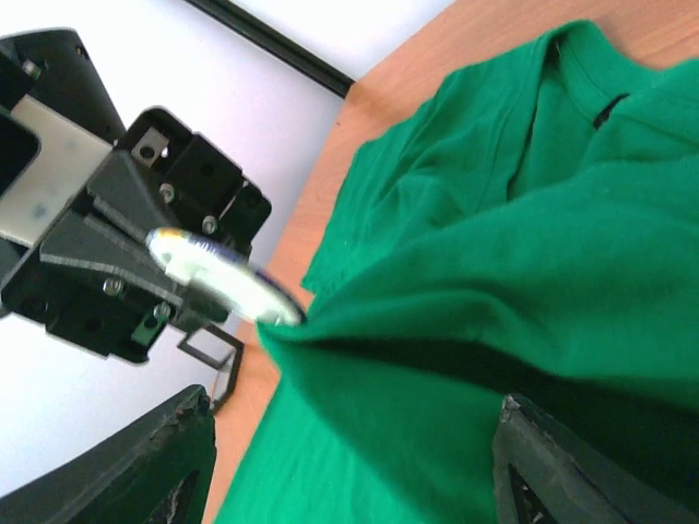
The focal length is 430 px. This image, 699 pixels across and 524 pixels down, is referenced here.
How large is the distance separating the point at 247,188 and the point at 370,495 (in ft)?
0.524

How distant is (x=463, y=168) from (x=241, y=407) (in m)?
0.360

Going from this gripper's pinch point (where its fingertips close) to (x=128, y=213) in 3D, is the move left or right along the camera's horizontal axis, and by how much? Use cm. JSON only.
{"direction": "left", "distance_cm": 7.4}

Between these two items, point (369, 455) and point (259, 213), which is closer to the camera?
point (369, 455)

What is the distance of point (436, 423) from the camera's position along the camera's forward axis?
3.96 inches

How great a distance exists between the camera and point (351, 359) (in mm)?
108

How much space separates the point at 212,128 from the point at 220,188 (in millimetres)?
565

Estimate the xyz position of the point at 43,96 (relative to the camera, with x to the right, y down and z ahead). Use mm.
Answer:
(-150, -80, 207)

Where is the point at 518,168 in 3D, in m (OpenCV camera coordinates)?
(0.084, -0.045, 0.211)

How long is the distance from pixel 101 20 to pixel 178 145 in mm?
624

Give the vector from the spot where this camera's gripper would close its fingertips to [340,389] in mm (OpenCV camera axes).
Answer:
(-4, -1, 8)

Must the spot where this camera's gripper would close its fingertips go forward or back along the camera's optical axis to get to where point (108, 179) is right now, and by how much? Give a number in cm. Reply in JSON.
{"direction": "forward", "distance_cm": 5.7}

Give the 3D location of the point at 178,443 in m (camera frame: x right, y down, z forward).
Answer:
(-0.031, 0.033, 0.076)

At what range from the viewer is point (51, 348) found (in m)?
0.657

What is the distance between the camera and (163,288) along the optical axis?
0.391 ft

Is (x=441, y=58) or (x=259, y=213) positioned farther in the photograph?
(x=441, y=58)

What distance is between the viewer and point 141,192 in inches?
5.67

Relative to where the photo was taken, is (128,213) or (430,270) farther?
(128,213)

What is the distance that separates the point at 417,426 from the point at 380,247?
22.2 cm

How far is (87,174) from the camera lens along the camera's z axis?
177 millimetres

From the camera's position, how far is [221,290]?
0.356ft

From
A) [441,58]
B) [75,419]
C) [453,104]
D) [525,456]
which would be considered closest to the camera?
[525,456]

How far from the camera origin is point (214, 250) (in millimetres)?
98

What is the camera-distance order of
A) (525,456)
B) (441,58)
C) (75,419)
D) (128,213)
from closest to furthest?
(525,456), (128,213), (441,58), (75,419)

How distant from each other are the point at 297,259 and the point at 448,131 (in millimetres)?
288

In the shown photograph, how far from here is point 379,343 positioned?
10.9 cm

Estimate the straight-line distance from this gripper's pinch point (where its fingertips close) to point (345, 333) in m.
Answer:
0.018
